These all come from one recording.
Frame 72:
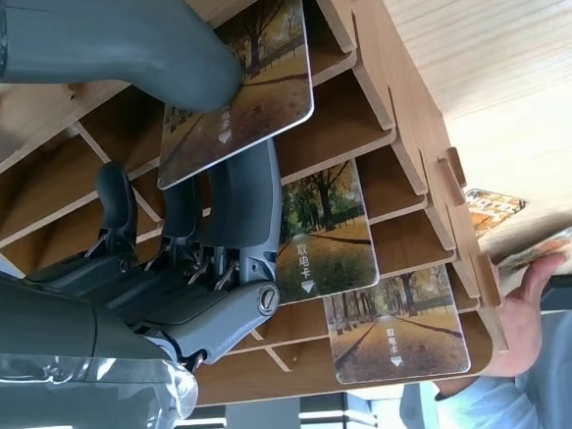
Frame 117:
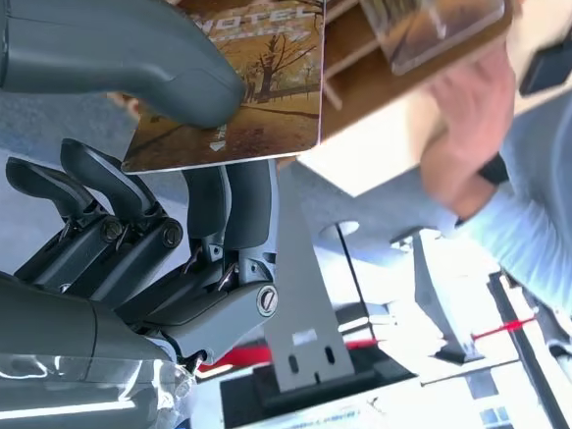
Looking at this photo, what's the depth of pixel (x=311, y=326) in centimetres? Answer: 101.8 cm
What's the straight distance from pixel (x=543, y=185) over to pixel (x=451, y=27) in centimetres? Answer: 54.7 cm
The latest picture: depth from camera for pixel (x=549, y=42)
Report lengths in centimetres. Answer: 42.0 cm
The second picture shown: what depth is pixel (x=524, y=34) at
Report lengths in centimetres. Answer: 40.1 cm
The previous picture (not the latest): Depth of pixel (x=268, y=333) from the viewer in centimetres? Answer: 19.0 cm
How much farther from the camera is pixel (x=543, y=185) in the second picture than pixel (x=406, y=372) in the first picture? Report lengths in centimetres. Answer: 47.4 cm
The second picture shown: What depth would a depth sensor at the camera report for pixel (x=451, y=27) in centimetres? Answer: 18.8 cm
